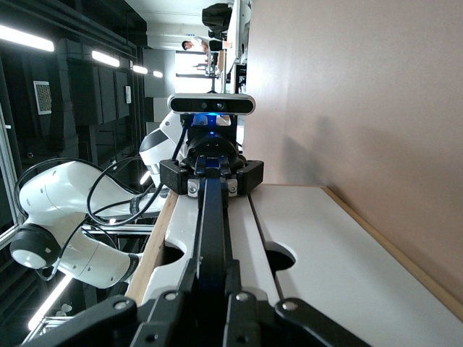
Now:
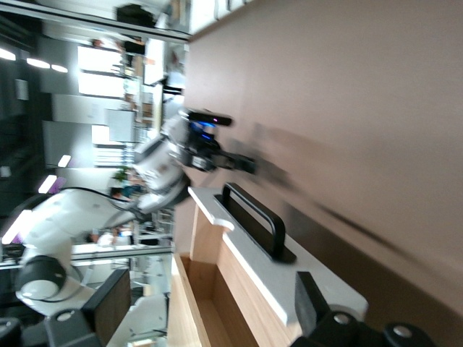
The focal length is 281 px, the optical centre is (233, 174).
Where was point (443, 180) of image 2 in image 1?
out of view
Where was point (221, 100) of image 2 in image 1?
[279, 26]
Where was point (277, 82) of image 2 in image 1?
out of view
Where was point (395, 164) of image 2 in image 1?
out of view
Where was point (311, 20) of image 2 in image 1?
out of view
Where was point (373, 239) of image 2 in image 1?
out of view
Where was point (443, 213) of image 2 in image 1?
out of view
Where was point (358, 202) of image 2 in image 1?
out of view
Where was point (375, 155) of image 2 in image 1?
out of view
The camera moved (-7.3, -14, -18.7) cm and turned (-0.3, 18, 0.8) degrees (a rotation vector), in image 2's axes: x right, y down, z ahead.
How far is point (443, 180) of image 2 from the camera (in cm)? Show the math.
Same point in image 1: out of view, so can't triangulate
Depth by eye: about 27.1 cm
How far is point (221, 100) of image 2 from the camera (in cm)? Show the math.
Same point in image 1: (279, 26)
Lens distortion: small
Without the rotation = (279, 26) rotated by (0.3, -18, -0.8) degrees = (188, 24)
Parallax in y = 24 - 100 = -76 px
Pixels from centre = 24 - 174 = -150 px
Depth = (focal length * move down - pixels from centre * move ahead) / parallax = (281 * (-14) - (-150) * (-18.7)) / (-76) = (-3934 - 2805) / (-76) = -6739 / (-76) = 88.7 cm
